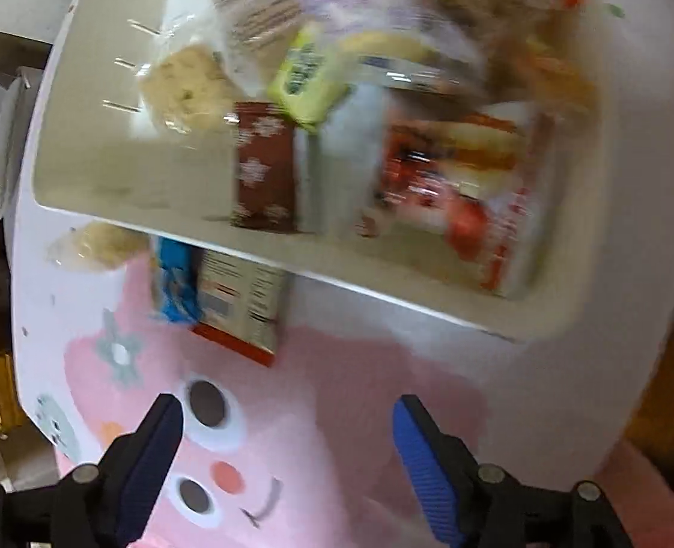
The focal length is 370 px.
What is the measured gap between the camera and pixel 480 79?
0.13m

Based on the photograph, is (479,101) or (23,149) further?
(23,149)

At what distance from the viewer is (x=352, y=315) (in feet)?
0.73

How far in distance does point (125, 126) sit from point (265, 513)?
349 mm

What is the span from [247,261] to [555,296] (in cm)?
17.1

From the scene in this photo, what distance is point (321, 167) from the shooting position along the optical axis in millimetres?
212

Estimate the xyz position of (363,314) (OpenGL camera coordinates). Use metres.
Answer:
(0.016, -0.024, -0.220)

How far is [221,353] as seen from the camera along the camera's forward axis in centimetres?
25.3

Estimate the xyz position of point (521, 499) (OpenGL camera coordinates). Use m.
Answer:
(0.044, -0.049, -0.064)

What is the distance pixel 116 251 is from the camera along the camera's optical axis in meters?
0.23

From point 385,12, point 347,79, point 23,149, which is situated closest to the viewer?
point 385,12

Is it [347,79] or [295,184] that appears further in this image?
[295,184]

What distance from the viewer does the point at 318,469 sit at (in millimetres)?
239

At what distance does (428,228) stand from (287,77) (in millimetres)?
113

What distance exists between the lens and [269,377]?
24.3 cm

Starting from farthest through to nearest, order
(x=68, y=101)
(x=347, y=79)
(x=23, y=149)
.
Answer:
(x=23, y=149) → (x=68, y=101) → (x=347, y=79)

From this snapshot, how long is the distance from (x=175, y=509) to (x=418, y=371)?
29.3 cm

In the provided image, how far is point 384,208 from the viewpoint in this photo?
16.7 cm

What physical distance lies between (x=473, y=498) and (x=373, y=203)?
134mm

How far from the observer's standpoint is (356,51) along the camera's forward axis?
0.13 meters

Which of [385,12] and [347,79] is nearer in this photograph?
[385,12]

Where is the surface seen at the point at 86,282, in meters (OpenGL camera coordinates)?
(-0.244, -0.004, -0.299)

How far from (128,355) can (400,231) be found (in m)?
0.26
